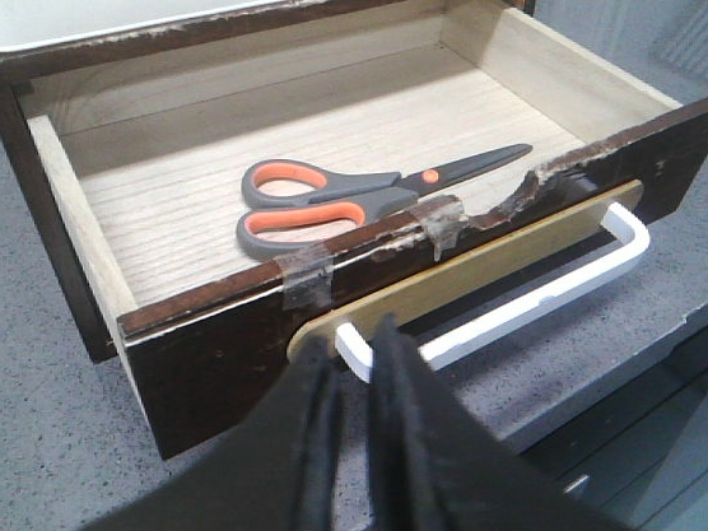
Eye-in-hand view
> Where in the image can you see the open drawer?
[206, 367]
> how far is it the scissors at [346, 195] to the surface at [656, 46]
I need it in millimeters. A rough figure will do. Use a full sentence.
The vector from the scissors at [346, 195] to the surface at [656, 46] has a length of 601 millimeters.
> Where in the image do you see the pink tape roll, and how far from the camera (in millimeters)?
This image doesn't seem to have a pink tape roll in it.
